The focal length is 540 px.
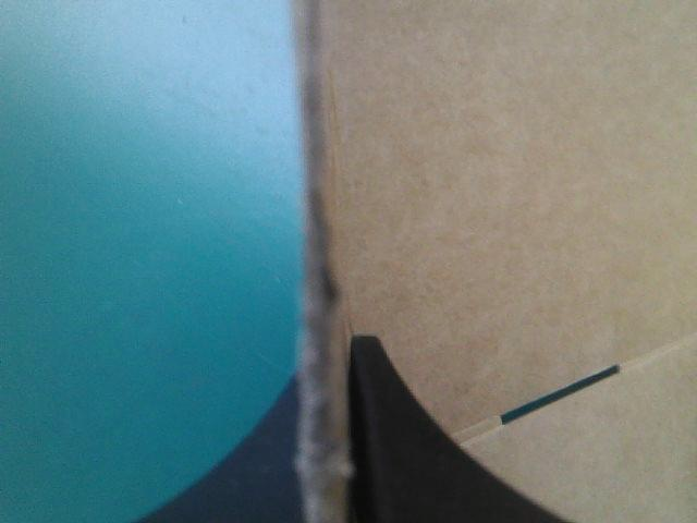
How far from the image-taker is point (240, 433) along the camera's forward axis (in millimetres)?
177

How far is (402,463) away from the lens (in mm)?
71

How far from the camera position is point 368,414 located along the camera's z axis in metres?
0.08

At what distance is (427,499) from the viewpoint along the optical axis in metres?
0.06

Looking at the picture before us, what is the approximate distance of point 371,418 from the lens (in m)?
0.08

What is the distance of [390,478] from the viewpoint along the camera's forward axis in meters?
0.07

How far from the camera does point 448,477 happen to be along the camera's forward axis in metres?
0.07

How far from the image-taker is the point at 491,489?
0.212 feet

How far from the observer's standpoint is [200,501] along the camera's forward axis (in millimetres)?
61
